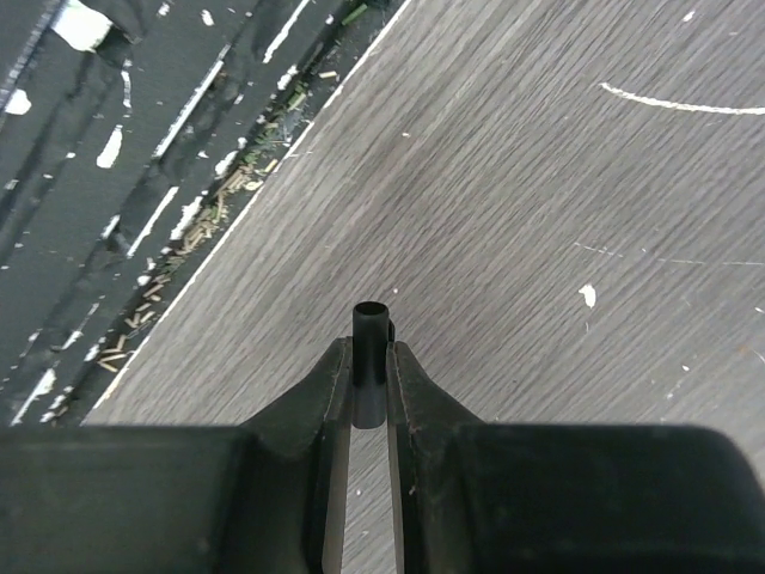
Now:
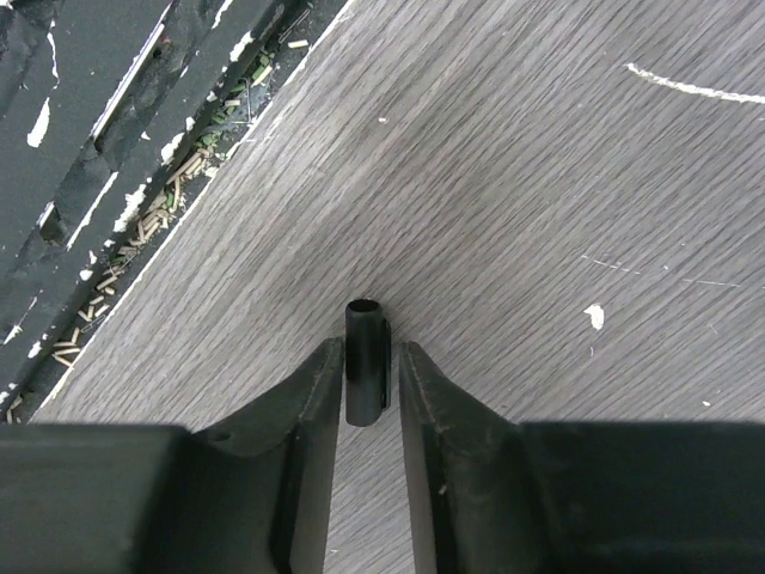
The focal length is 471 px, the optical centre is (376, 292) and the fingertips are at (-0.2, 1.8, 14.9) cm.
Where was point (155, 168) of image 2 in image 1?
[210, 182]
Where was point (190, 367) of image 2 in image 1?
[236, 361]
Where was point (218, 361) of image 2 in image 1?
[261, 354]
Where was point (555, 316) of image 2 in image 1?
[554, 297]
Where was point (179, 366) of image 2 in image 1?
[226, 361]
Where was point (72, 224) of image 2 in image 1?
[132, 235]
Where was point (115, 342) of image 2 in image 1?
[167, 341]
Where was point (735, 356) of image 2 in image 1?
[706, 325]
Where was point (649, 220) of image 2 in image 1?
[627, 210]
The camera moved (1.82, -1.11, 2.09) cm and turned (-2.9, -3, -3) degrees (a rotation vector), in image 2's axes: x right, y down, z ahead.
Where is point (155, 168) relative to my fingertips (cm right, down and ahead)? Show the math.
In image 1: (210, 182)
Lens distortion: small
Corrected for the turn = (210, 182) rotated by (2.9, 3, 3) degrees = (242, 151)
Shift in x = 242 − 155 = 87 px
Pixels from centre = 242 − 376 = -134 px
Depth = (focal length × move right − pixels from centre × move ahead) / shift = (471 × 1.82 − (-134) × 2.09) / 87 = (857.22 − (-280.06)) / 87 = 1137.28 / 87 = 13.1 cm
Right of the camera = (x − centre x) × depth / focal length = (155 − 376) × 13.1 / 471 = -6.1 cm
Down from the camera = (y − centre y) × depth / focal length = (168 − 292) × 13.1 / 471 = -3.4 cm
From the fingertips = (right, down, depth) − fingertips = (-6.1, -3.4, 13.1) − (-0.2, 1.8, 14.9) = (-5.9, -5.2, -1.8) cm
Is that point where the fingertips would close? no
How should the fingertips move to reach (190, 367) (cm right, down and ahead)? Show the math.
In image 1: (236, 361)
Lens distortion: small
Corrected for the turn = (236, 361) rotated by (2.9, 3, 3) degrees = (260, 329)
Shift in x = 260 − 190 = 70 px
Pixels from centre = 260 − 376 = -116 px
Depth = (focal length × move right − pixels from centre × move ahead) / shift = (471 × 1.82 − (-116) × 2.09) / 70 = (857.22 − (-242.44)) / 70 = 1099.66 / 70 = 15.7 cm
Right of the camera = (x − centre x) × depth / focal length = (190 − 376) × 15.7 / 471 = -6.2 cm
Down from the camera = (y − centre y) × depth / focal length = (367 − 292) × 15.7 / 471 = 2.5 cm
From the fingertips = (right, down, depth) − fingertips = (-6.2, 2.5, 15.7) − (-0.2, 1.8, 14.9) = (-6.0, 0.7, 0.8) cm
Is that point where the fingertips would close? no
